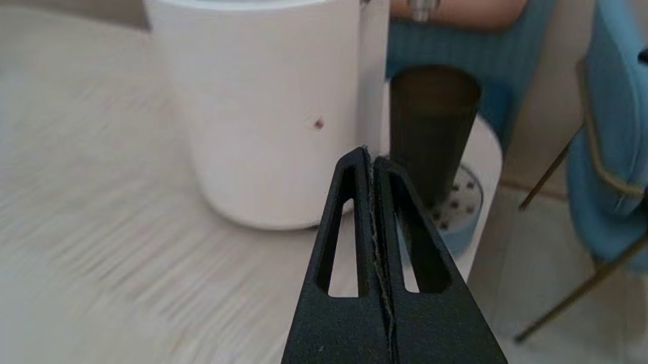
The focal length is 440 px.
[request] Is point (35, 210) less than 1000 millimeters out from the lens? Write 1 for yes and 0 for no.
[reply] 1
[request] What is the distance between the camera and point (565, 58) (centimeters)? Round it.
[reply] 119 centimeters
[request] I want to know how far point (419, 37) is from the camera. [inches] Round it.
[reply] 50 inches
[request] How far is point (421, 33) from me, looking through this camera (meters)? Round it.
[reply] 1.25 meters
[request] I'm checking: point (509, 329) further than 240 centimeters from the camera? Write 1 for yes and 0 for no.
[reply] 0
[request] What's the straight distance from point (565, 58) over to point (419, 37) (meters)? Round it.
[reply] 0.40 meters
